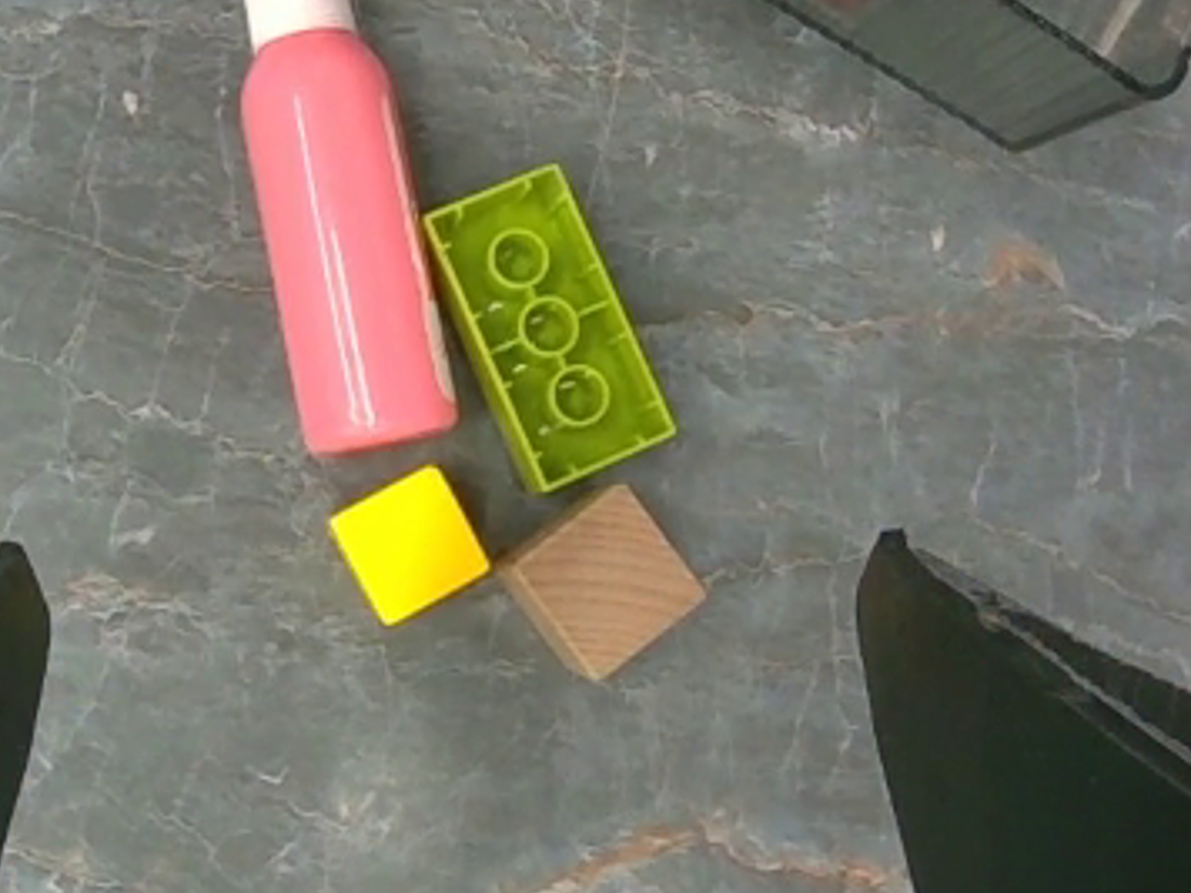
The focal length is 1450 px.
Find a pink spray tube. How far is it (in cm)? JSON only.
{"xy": [329, 162], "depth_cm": 29.6}
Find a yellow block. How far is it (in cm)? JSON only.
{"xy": [406, 543], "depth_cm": 29.6}
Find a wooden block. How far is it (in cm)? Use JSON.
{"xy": [603, 586], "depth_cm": 29.7}
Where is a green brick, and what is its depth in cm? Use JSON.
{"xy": [573, 396], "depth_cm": 31.6}
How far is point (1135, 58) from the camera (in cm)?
25.6
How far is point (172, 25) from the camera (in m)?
0.324
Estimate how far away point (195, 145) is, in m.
0.322
